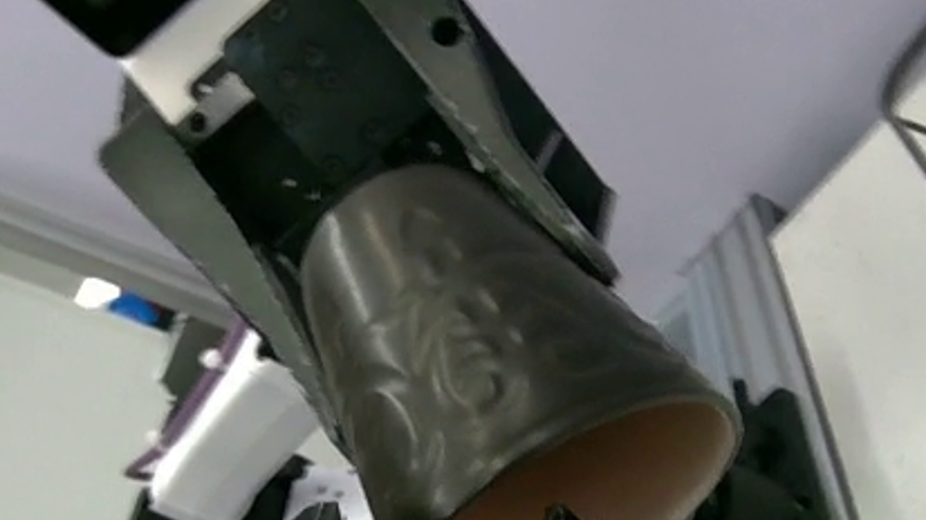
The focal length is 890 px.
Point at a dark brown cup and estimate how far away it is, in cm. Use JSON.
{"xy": [501, 391], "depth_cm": 13.8}
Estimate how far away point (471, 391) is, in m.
0.140
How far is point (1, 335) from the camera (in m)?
2.529
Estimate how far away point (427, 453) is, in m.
0.140
